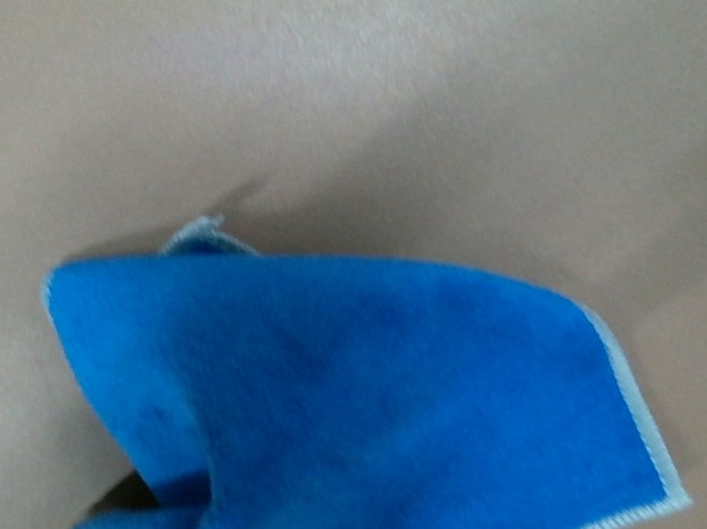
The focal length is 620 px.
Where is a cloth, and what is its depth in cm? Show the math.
Pixel: (348, 471)
Edge pixels: (150, 488), (674, 467)
Apparent size = √((674 − 150)² + (488 − 467)²) = 524 px
Physical size ≈ 18.8 cm
Depth = focal length × physical size ÷ apparent size = 620 × 18.8 ÷ 524 = 22.2 cm
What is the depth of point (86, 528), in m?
0.208
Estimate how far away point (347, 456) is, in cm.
20.8
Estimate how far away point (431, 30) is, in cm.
18.1
